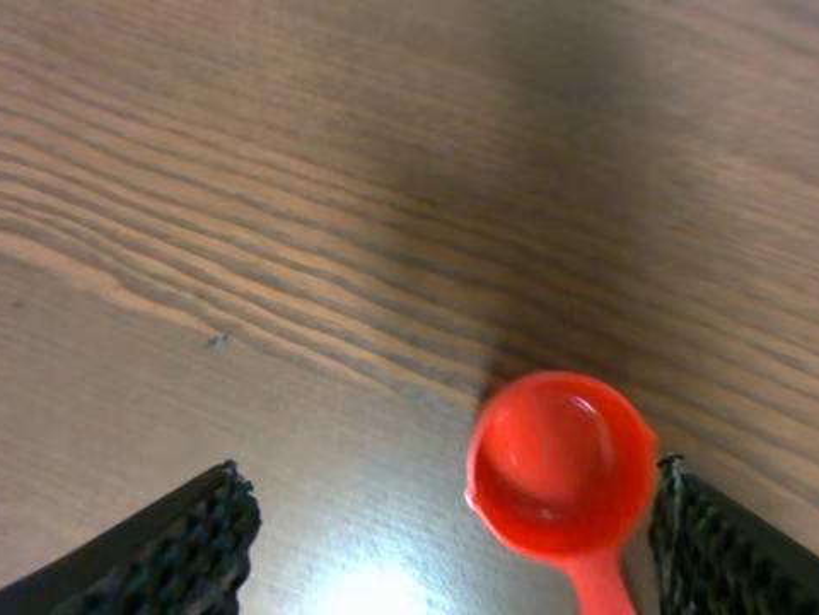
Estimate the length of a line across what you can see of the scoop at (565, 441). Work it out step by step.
Physical span: about 6.7 cm
Edges: (546, 563), (576, 374)
Span in pixels = sqrt((576 - 546)^2 + (563 - 374)^2) = 191 px
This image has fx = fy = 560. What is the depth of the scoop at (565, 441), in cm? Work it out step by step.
Depth = focal length * physical span / span in pixels = 560 * 6.7 / 191 = 19.6 cm
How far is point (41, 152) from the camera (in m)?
0.237
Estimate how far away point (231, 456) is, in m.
0.221
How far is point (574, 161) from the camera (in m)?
0.237
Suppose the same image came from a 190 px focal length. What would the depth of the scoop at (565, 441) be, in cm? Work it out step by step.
Depth = focal length * physical span / span in pixels = 190 * 6.7 / 191 = 6.7 cm
